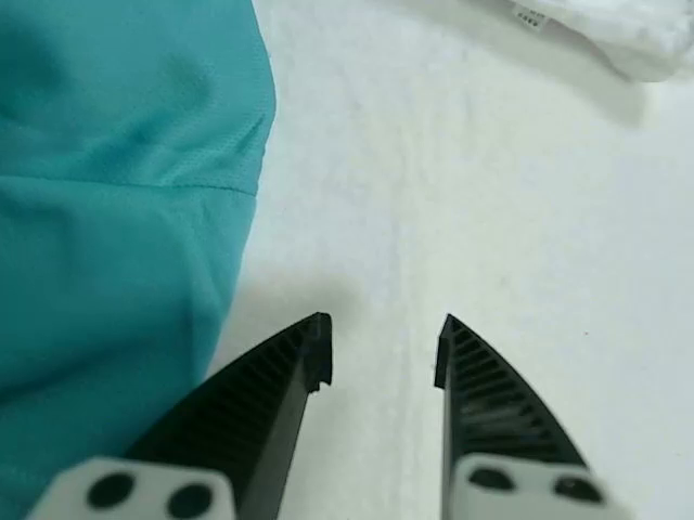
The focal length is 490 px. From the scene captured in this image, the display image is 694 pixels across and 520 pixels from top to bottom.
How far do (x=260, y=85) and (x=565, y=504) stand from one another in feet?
0.436

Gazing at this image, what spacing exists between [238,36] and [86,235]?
0.242 feet

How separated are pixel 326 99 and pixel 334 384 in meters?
0.092

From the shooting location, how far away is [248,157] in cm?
14.9

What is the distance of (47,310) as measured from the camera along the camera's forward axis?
0.126 metres

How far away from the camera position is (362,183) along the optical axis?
16.1 cm

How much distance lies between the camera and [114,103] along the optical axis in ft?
0.442

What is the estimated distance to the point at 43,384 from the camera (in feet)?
0.411

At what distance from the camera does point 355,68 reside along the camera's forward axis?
16.6 centimetres

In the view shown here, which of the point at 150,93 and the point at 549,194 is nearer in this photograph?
the point at 150,93

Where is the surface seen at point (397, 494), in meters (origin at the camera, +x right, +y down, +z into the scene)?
(0.012, 0.071, 0.148)

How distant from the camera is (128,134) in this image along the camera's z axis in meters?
0.137

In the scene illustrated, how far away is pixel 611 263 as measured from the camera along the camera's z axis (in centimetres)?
18.5

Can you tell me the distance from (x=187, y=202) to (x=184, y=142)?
18 millimetres

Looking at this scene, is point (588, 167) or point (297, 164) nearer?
point (297, 164)

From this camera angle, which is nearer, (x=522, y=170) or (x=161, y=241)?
(x=161, y=241)

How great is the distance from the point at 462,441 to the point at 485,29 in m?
0.157

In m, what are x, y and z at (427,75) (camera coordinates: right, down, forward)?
(0.024, -0.066, 0.174)

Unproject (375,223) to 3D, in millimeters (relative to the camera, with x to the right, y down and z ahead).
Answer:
(6, -12, 160)

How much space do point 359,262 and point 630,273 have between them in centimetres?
10.8

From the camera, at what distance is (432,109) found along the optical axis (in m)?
0.172
